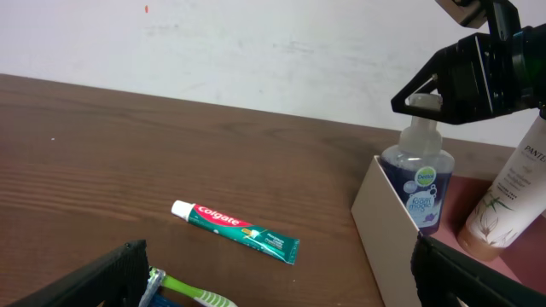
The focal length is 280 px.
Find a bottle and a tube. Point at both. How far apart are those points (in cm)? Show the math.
Bottle: at (418, 165), depth ~ 29.1 cm
Tube: at (277, 246), depth ~ 29.6 cm
Difference in the image plane ~ 17.2 cm
Depth difference = 29.6 - 29.1 = 0.5 cm
Straight-line distance = sqrt(difference in the image plane**2 + depth difference**2) = sqrt(17.2**2 + 0.5**2) = 17.2 cm
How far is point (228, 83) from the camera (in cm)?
57.5
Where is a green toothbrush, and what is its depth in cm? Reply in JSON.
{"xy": [200, 293], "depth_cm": 23.8}
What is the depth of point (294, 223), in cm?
34.3
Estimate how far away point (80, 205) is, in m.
0.308
